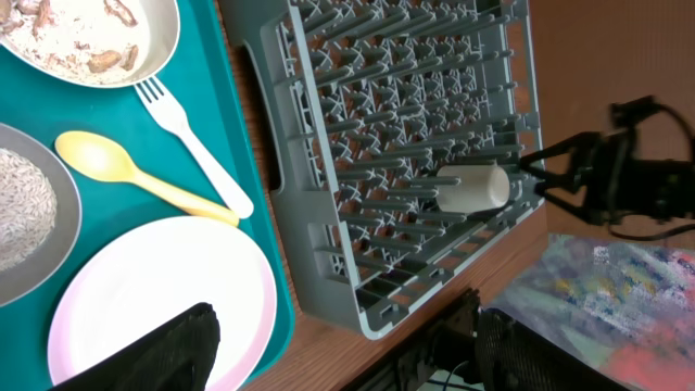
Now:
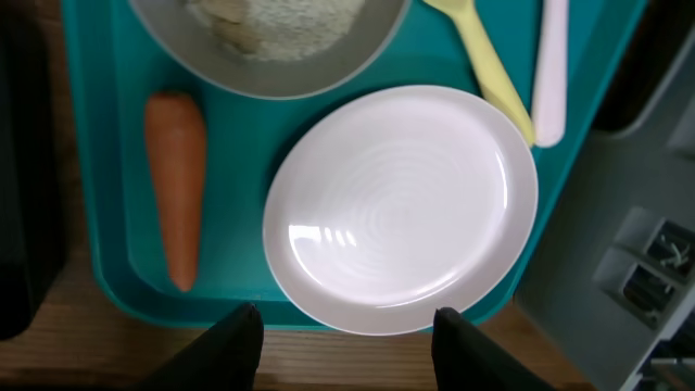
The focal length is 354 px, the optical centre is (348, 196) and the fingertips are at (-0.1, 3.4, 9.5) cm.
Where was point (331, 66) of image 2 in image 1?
[52, 252]
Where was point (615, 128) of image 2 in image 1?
[277, 186]
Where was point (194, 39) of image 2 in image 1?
out of view
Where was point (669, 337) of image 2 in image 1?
[357, 283]
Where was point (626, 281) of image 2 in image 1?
[333, 267]
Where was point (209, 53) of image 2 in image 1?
out of view
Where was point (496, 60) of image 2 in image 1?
[176, 189]
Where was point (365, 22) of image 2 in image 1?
[62, 214]
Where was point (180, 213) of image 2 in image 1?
out of view
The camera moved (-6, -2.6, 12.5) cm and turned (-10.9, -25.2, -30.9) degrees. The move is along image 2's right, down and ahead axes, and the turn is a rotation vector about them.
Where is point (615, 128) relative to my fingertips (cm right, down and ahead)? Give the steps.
Match in image 1: (277, 186)
Lens distortion: small
Corrected for the turn = (277, 186) rotated by (10.9, 25.2, 30.9) degrees = (463, 125)
Shift in x = 463 − 615 = -152 px
Pixels from centre = 463 − 348 = 115 px
Depth = (focal length × move right − pixels from centre × move ahead) / shift = (354 × (-6) − 115 × 12.5) / (-152) = (-2124 − 1437.5) / (-152) = -3561.5 / (-152) = 23.4 cm
Right of the camera ≈ 17.9 cm
Down from the camera ≈ -4.6 cm
Offset = (right, down, depth) − fingertips = (17.9, -4.6, 23.4) − (-0.1, 3.4, 9.5) = (18.0, -8.0, 13.9) cm
Is that point where the fingertips would close? no
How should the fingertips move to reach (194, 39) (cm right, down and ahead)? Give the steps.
Match in image 1: out of view, so can't triangulate
Estimated depth ≈ 16.4 cm
Right of the camera = (x − centre x) × depth / focal length = (194 − 348) × 16.4 / 354 = -7.1 cm
Down from the camera = (y − centre y) × depth / focal length = (39 − 196) × 16.4 / 354 = -7.3 cm
Offset = (right, down, depth) − fingertips = (-7.1, -7.3, 16.4) − (-0.1, 3.4, 9.5) = (-7.0, -10.7, 6.9) cm
Is that point where the fingertips would close? no
